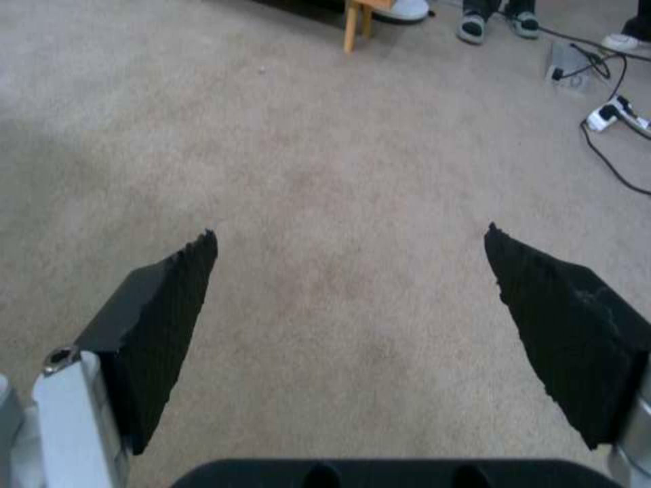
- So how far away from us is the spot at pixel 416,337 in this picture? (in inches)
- The depth is 22.0 inches.
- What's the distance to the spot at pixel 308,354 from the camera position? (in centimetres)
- Around 52.3 centimetres.
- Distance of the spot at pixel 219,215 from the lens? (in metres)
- About 0.679 metres from the camera.
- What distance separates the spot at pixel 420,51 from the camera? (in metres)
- Somewhere near 1.308 metres.
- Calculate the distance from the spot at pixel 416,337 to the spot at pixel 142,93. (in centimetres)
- About 89.3 centimetres.
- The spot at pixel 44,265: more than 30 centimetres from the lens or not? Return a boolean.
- true
